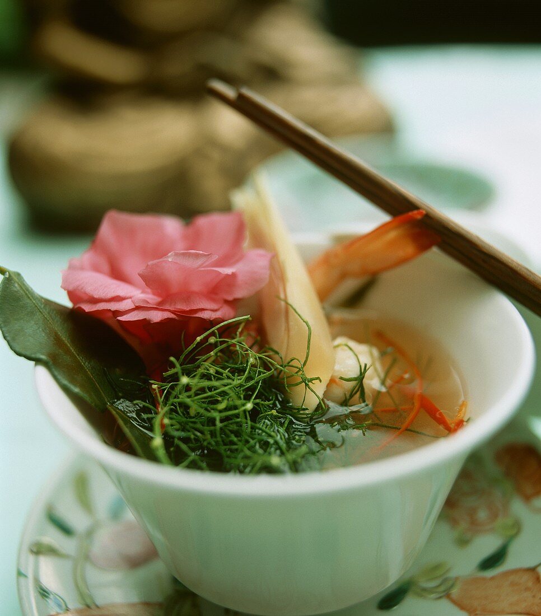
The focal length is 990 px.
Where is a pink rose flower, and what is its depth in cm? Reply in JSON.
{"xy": [166, 276], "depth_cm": 25.3}
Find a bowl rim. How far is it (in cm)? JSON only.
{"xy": [308, 479], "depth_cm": 21.1}
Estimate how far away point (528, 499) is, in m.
0.283
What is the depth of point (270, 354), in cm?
26.9
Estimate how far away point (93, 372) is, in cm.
25.5
